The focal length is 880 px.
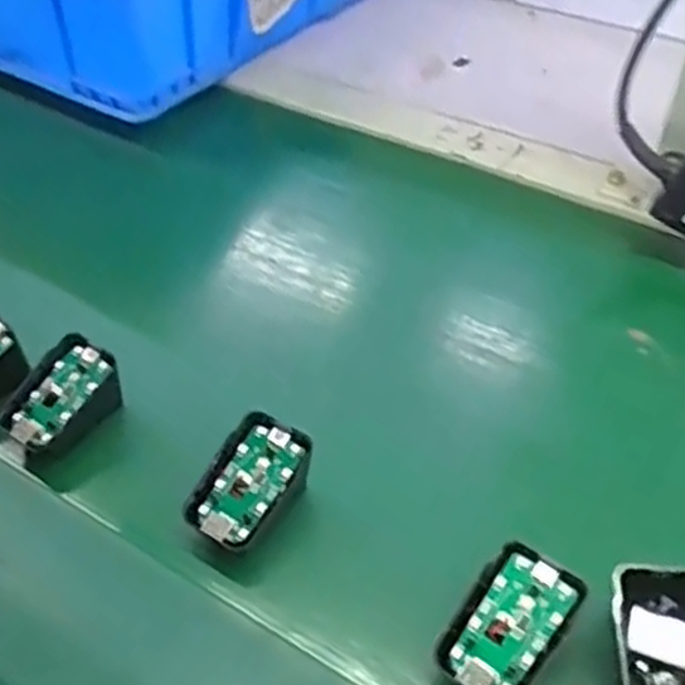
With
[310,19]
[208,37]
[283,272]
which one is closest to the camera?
[283,272]

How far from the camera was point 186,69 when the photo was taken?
2.428 feet

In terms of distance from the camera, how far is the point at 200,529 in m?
0.431

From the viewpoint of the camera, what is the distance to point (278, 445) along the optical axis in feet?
1.471

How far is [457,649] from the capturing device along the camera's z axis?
384mm

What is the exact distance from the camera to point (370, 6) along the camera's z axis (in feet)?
2.981

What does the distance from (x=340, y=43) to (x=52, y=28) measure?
27.7 centimetres

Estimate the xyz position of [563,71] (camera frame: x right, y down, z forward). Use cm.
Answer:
(20.4, -25.3, 84.9)

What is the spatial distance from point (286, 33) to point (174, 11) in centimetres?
17.5

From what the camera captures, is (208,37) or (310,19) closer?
(208,37)

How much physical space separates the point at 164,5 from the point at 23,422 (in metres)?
0.376

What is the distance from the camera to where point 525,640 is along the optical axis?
383 millimetres

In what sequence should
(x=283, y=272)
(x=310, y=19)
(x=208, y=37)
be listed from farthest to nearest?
1. (x=310, y=19)
2. (x=208, y=37)
3. (x=283, y=272)

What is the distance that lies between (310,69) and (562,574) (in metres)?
0.572

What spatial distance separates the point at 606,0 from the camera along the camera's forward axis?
0.902 m

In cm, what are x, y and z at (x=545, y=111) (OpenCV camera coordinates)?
(18.0, -20.6, 80.9)

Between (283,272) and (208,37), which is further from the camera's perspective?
(208,37)

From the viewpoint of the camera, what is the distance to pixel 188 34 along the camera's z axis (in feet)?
2.376

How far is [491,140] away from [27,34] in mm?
399

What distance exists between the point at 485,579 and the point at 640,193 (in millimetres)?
367

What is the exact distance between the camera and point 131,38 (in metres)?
0.691

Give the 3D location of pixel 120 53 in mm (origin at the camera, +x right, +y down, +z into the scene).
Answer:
(-179, -231, 704)
